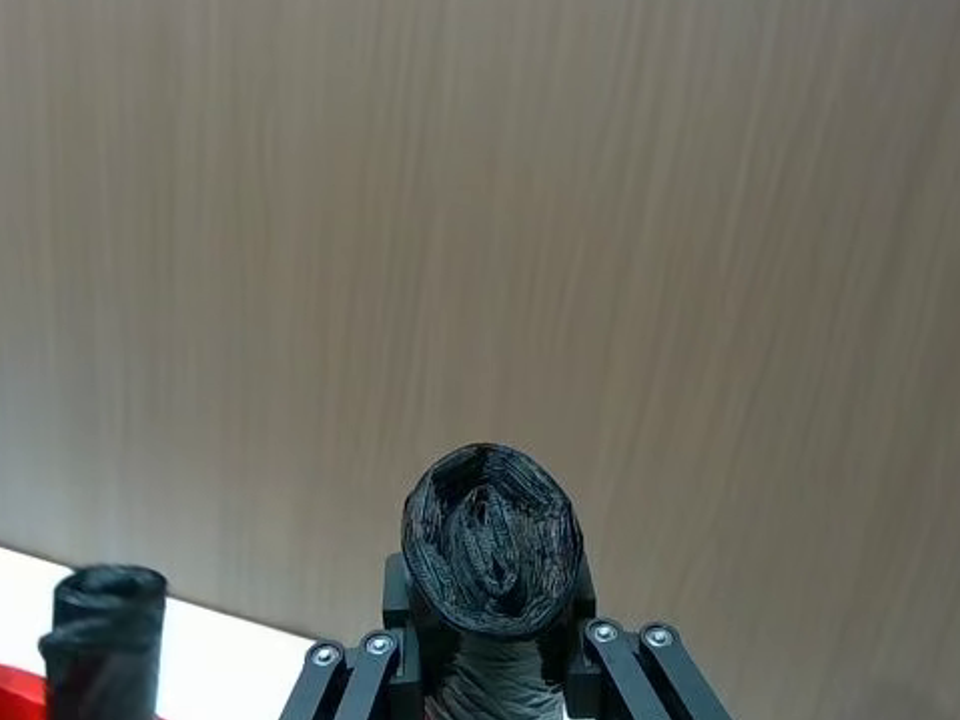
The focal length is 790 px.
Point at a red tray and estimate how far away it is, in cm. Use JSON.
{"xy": [5, 692], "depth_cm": 39.6}
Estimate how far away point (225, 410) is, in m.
0.518
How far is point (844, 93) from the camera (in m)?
0.375
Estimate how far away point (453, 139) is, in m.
0.430
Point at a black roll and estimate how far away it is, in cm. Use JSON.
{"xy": [99, 648], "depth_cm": 32.5}
